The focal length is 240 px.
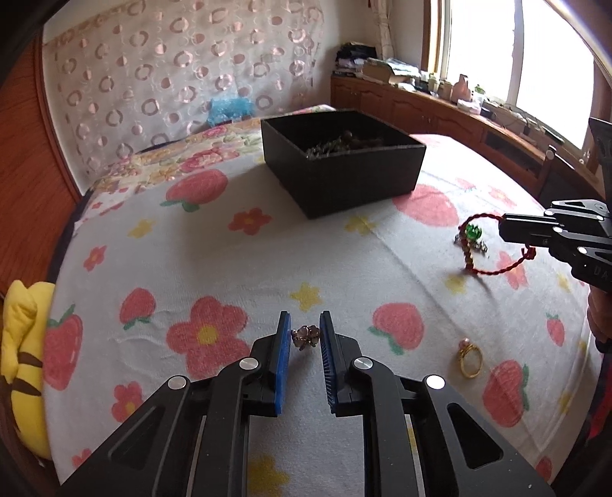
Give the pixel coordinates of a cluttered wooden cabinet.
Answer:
(440, 103)

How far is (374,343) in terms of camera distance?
0.127 m

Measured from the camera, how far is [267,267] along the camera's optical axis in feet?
0.538

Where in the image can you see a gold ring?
[471,361]

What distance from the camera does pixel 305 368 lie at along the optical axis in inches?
4.68

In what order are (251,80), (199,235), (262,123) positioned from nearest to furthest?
(199,235) < (262,123) < (251,80)

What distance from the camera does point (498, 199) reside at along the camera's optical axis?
23.6cm

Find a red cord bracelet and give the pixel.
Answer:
(497, 268)

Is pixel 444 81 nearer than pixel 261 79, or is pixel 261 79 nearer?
pixel 444 81

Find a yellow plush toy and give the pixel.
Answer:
(23, 363)

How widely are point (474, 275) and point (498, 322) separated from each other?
0.045 metres

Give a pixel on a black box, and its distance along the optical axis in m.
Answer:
(344,180), 0.178 m

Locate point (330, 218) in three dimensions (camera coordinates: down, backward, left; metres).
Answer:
(-0.036, -0.198, -0.021)

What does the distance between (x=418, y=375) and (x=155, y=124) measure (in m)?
2.123

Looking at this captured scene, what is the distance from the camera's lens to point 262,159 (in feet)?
0.895

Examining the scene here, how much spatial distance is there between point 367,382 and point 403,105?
1747 mm

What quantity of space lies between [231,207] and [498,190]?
36.6cm

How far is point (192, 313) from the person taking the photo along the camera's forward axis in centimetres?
13.9

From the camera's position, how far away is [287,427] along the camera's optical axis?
97mm

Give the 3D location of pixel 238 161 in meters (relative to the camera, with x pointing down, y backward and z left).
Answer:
(-0.125, -0.273, 0.086)

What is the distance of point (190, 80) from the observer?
4.169ft

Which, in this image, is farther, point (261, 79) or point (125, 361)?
point (261, 79)
